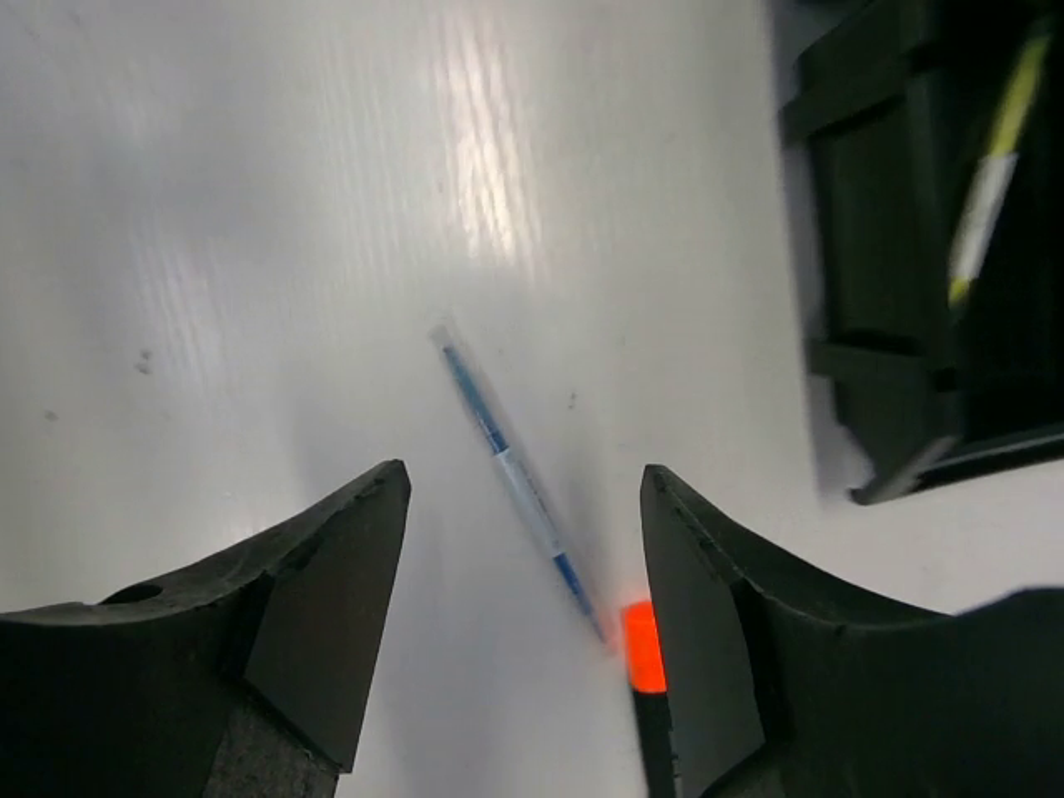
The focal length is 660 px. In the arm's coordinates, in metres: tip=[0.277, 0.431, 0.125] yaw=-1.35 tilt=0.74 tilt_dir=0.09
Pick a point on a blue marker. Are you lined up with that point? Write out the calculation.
Blue marker: pixel (522, 491)
Where the gripper would land if lowered vertically: (500, 406)
Offset right in the image ~ 0.008 m
Offset up in the image ~ -0.035 m
Image right, in the arm's axes = (cos(yaw), sin(yaw)) = (cos(-1.35), sin(-1.35)) = (0.219, -0.976)
Image up, in the arm's axes = (-sin(yaw), cos(yaw)) = (0.976, 0.219)
Move = offset right * image right + offset up * image up = 0.008 * (0.219, -0.976) + (-0.035) * (0.976, 0.219) = (-0.032, -0.015) m
Target = tip + move = (0.277, 0.431) + (-0.032, -0.015) = (0.245, 0.416) m
Distance to move = sqrt((-0.032)**2 + (-0.015)**2) = 0.035 m
Lined up (within 0.02 m)? 0.035 >= 0.02, so no
